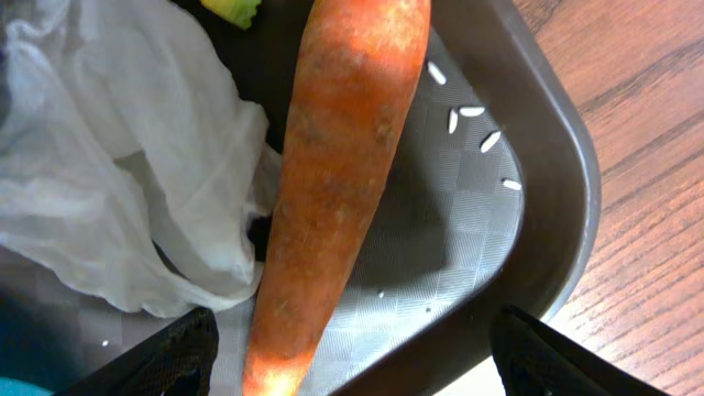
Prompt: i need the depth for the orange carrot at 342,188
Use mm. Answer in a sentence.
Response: From where the picture was taken, the orange carrot at 342,188 is about 82 millimeters away.

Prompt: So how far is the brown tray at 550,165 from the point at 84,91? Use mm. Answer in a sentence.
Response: As the crow flies, the brown tray at 550,165 to the point at 84,91 is 120 millimeters.

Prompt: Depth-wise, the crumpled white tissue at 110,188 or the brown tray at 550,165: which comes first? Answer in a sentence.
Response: Comparing how far the crumpled white tissue at 110,188 and the brown tray at 550,165 are from the camera, the nearer is the crumpled white tissue.

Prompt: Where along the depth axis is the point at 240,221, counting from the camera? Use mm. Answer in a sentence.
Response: Seen from the camera, the point at 240,221 lies at a depth of 89 millimeters.

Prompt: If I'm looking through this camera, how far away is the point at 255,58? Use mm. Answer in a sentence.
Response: From the viewpoint of this photo, the point at 255,58 is 98 millimeters away.

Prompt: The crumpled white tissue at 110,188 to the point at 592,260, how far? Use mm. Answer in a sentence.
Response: Going straight from the crumpled white tissue at 110,188 to the point at 592,260 covers 145 millimeters.

